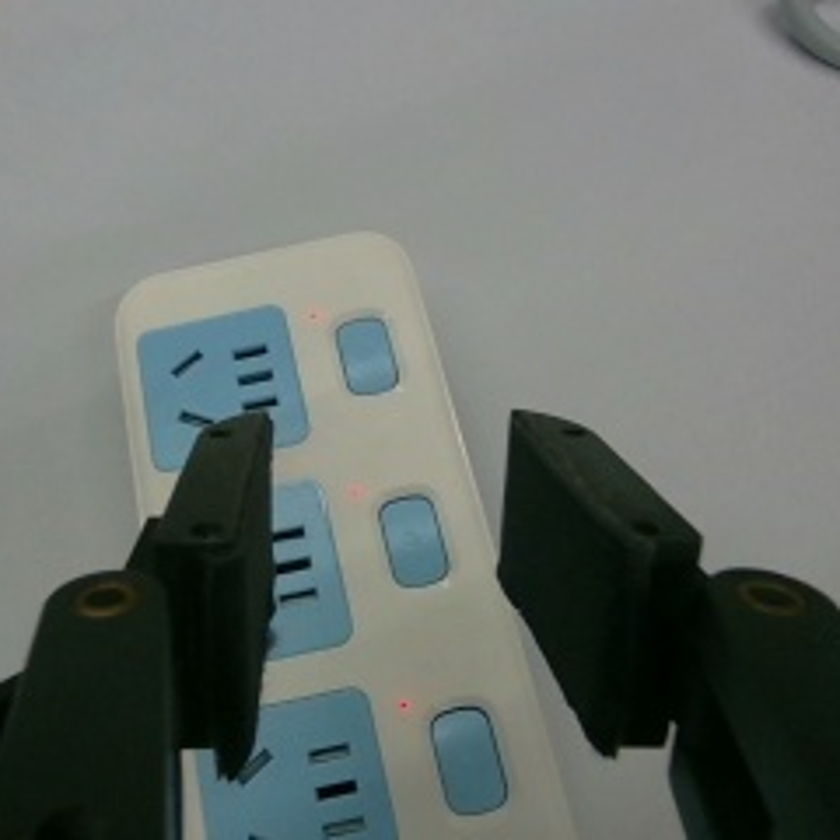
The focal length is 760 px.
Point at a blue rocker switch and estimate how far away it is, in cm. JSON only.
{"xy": [369, 355], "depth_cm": 17.0}
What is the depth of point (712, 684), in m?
0.066
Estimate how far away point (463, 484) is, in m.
0.159
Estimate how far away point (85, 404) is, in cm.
20.0
